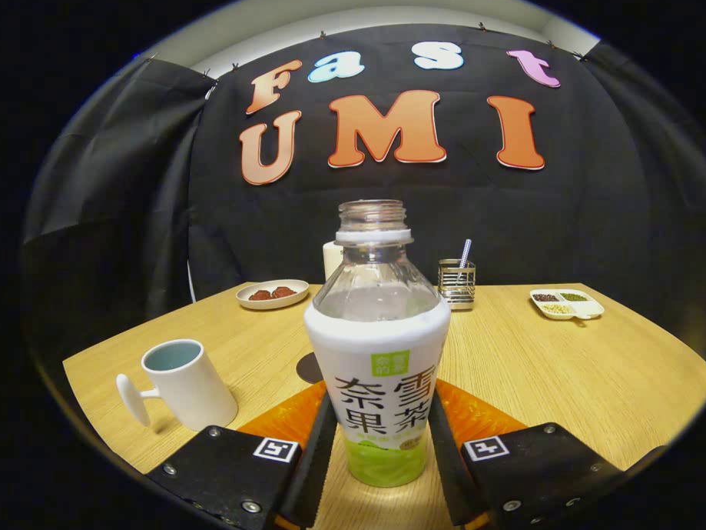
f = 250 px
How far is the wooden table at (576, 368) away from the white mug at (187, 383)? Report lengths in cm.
41.9 cm
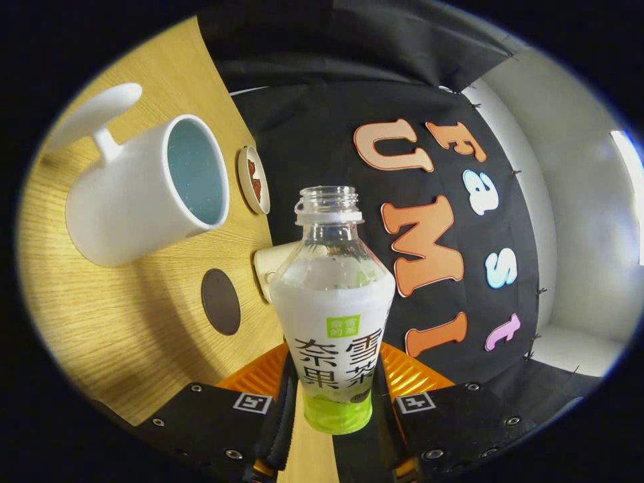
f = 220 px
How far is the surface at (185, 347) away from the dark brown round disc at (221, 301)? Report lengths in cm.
8.2 cm
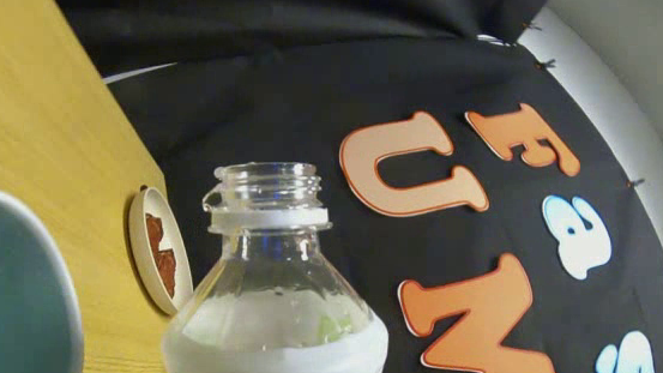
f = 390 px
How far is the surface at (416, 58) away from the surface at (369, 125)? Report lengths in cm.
36.4 cm
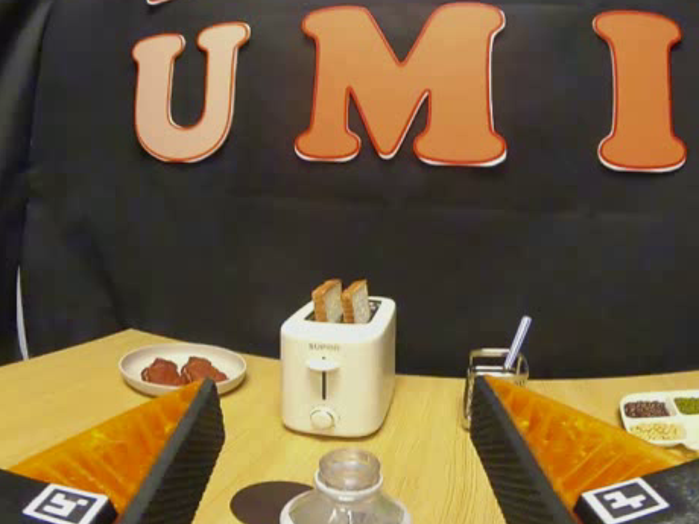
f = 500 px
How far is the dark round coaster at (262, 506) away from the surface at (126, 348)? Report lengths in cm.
49.9 cm
